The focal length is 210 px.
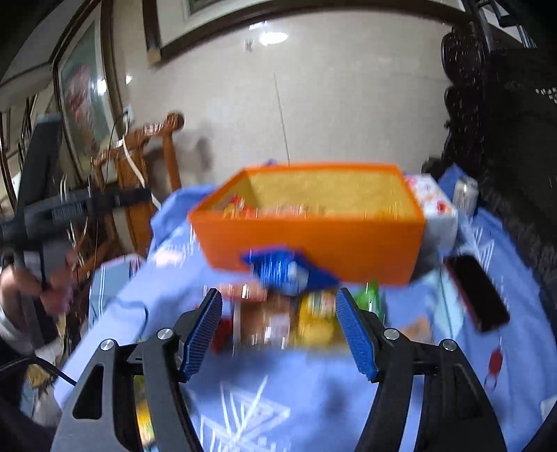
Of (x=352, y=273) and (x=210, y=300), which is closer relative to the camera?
(x=210, y=300)

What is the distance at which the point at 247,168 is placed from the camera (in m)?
0.474

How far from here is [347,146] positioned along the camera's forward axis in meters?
0.538

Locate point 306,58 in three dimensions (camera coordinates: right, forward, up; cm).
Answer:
(7.1, 41.7, 47.2)

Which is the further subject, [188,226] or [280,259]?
[188,226]

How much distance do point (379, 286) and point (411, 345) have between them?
242 millimetres

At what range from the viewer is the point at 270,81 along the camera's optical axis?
48.3 cm

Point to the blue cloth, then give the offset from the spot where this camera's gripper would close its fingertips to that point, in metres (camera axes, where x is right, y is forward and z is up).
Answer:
(313, 400), offset (0.034, 0.047, -0.136)

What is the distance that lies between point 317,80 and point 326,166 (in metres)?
0.270

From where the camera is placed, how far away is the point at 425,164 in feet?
1.399

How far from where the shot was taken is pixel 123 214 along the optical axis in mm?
1019

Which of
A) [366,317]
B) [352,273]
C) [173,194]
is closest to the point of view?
[366,317]

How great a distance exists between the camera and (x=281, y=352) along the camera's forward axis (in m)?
0.233

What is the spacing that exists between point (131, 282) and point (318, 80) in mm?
670

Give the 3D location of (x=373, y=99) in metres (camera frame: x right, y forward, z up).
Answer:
(0.243, 0.436, 0.358)

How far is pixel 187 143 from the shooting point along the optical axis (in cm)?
67.3

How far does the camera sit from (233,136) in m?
0.616

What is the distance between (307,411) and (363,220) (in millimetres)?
220
